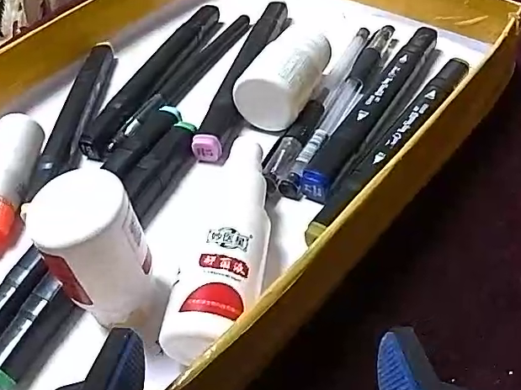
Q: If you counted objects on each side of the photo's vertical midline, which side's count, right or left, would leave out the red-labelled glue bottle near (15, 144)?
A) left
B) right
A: B
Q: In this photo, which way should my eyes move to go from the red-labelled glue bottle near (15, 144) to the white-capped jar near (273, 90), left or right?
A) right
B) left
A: A
